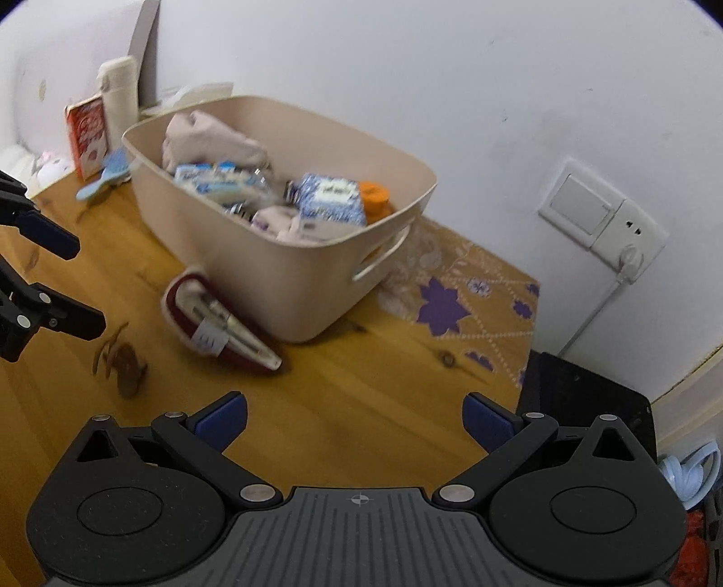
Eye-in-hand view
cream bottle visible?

Yes.

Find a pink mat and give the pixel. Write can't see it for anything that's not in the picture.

can't see it

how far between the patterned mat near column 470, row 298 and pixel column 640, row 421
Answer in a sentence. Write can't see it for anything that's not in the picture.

Taking depth into account, the patterned mat near column 470, row 298 and pixel column 640, row 421 are 381 millimeters apart.

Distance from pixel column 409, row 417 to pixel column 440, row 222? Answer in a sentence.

Going straight from pixel column 440, row 222 to pixel column 409, row 417 covers 299 millimeters.

